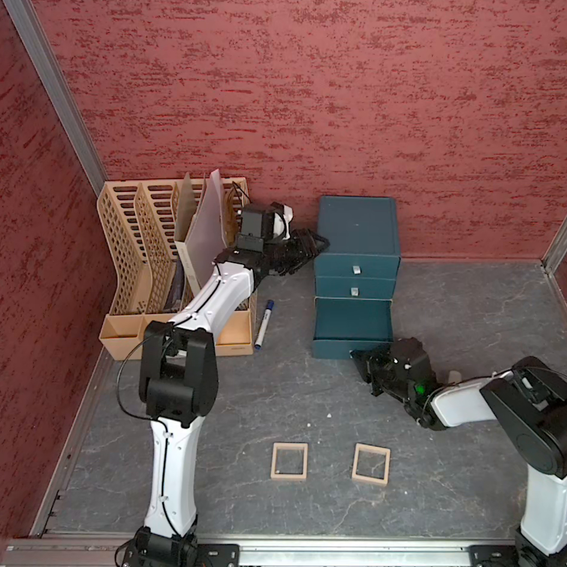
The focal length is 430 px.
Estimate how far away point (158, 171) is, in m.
1.04
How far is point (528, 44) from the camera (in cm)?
82.8
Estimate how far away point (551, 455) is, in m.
0.51
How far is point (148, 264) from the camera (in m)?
1.05
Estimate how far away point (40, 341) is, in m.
0.85
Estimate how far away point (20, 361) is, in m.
0.80
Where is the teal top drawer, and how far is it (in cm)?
(382, 266), 96.2 cm
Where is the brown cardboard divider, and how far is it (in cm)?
(184, 192), 99.5 cm
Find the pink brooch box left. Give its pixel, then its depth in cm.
(288, 460), 88.0 cm
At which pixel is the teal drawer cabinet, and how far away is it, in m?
(361, 261), 0.963 m
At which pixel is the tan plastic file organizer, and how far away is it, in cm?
(139, 217), 99.1 cm
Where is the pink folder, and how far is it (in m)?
(208, 232), 0.945 m
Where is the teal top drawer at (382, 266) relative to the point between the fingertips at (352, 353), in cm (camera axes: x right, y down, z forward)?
6.4, -19.6, -1.9
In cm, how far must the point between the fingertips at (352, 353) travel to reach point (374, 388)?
10.5
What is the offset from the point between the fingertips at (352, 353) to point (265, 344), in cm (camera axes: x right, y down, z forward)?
-20.7, -1.5, 6.7
